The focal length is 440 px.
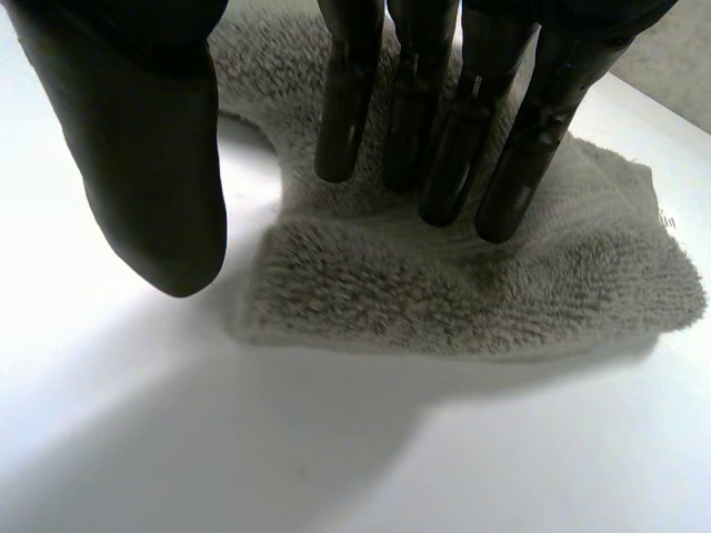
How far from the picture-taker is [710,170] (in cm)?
50.8

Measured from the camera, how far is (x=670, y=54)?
58.3cm

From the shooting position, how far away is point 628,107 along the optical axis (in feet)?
1.82

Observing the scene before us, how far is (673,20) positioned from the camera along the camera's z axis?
1.866ft

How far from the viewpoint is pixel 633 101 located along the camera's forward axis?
57.6cm

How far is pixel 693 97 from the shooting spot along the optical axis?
585 mm
